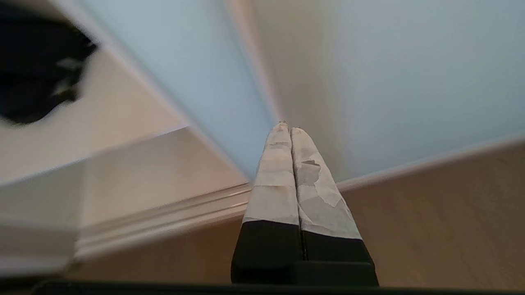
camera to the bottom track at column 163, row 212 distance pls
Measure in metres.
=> 1.010
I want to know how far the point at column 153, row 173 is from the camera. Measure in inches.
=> 42.6
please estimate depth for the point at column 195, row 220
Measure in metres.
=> 0.972
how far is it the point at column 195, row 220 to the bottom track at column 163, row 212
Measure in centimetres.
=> 13.8
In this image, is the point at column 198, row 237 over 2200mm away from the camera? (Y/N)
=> N
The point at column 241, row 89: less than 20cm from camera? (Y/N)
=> N
